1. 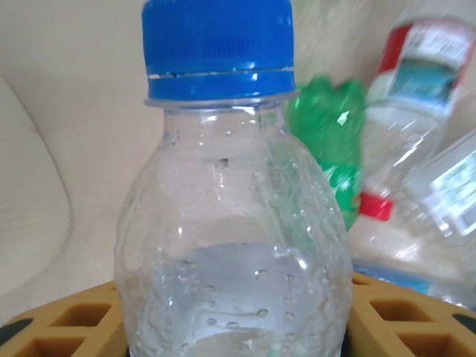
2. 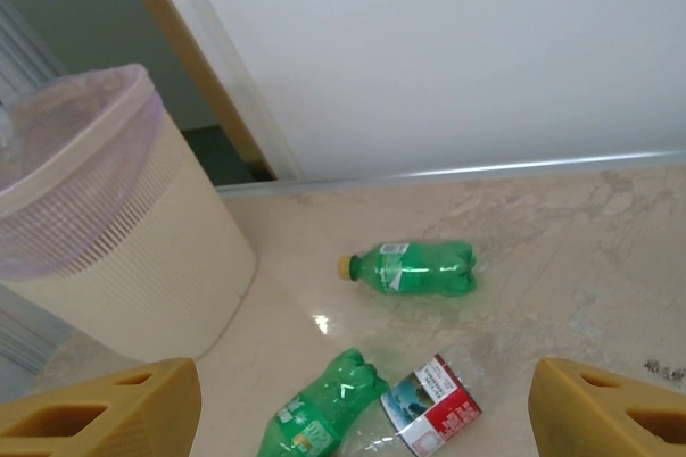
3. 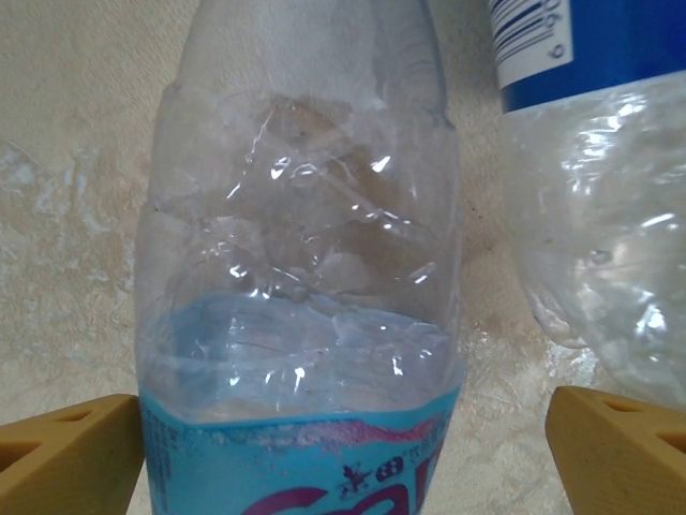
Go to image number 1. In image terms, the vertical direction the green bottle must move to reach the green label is down.
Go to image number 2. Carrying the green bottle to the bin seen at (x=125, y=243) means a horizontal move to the left in the frame.
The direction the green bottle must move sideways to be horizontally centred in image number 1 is left.
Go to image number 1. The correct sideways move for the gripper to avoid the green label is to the left.
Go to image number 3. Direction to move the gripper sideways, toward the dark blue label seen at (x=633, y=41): right.
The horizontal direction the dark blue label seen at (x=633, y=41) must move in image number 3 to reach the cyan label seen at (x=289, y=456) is left.
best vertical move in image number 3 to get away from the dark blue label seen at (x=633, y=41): down
